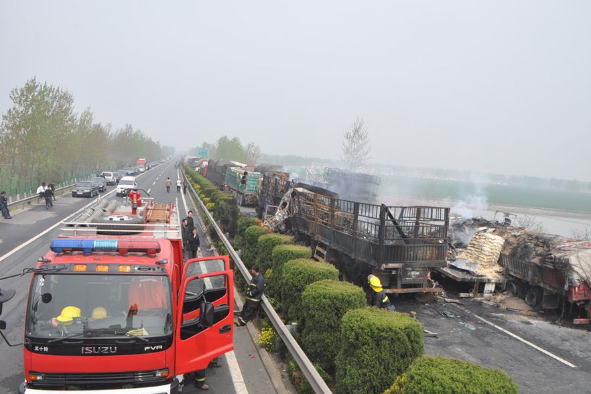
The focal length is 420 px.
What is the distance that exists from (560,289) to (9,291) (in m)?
12.2

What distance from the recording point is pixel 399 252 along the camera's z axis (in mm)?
11352

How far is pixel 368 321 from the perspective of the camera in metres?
5.23

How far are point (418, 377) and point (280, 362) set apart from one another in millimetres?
3695

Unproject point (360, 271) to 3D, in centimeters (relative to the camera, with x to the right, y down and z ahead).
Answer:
(196, 224, 1270)

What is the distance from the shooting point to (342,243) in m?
12.9

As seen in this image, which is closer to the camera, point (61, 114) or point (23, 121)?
point (23, 121)

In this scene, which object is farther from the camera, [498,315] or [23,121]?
[23,121]

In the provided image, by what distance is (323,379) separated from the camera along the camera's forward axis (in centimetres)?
636

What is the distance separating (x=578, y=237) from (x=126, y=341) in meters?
19.7

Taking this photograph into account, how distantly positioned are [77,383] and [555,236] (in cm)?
1439

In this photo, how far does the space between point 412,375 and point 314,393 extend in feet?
6.91

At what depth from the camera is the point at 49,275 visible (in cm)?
491

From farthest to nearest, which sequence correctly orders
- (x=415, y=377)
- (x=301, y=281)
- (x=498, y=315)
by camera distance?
1. (x=498, y=315)
2. (x=301, y=281)
3. (x=415, y=377)

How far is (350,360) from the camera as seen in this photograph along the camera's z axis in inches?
213

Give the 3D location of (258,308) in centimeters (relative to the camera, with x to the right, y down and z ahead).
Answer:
(-82, 246, 927)

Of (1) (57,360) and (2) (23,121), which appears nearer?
(1) (57,360)

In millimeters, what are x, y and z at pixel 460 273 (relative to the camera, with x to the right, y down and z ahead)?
(5252, 2451, 13389)

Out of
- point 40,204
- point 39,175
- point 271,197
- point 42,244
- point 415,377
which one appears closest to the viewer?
point 415,377

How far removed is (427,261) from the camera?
38.5 feet

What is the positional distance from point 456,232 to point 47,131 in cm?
3322

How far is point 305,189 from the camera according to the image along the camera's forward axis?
63.2 feet

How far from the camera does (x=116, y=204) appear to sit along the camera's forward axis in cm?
1153
